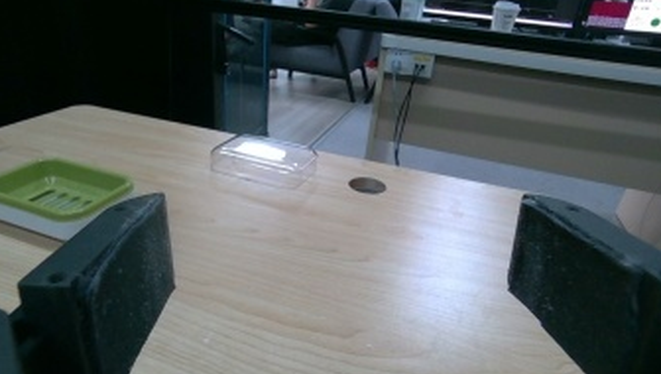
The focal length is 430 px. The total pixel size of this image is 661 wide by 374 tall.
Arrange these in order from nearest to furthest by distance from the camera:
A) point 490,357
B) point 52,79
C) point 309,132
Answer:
1. point 490,357
2. point 52,79
3. point 309,132

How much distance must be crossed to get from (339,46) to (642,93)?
1.963m

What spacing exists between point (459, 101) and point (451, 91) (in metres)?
0.036

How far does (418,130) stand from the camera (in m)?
1.263

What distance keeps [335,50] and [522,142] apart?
186.5 cm

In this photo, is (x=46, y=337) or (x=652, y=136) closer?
(x=46, y=337)

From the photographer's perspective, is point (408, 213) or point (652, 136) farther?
point (652, 136)

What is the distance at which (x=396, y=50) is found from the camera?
3.757 feet

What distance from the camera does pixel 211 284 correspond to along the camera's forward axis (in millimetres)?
346

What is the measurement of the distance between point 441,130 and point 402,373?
103.7cm

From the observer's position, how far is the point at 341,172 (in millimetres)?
569

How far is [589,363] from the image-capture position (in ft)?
0.263

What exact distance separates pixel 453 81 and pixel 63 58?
3.325 feet

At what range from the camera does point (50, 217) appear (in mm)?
367

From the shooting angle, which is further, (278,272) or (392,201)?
(392,201)

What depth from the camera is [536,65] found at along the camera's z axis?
107.4 cm

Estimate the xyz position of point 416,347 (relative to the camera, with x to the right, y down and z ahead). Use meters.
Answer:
(0.061, 0.115, 0.304)

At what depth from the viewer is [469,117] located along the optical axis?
3.945ft

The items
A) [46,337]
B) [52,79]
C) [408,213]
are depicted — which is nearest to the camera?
[46,337]

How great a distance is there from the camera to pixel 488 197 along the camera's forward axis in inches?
21.02

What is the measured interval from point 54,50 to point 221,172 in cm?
82.5

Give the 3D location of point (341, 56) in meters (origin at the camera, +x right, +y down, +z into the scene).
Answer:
(0.069, -0.848, 2.812)

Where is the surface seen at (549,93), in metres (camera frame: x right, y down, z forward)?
(0.564, -0.240, 1.121)
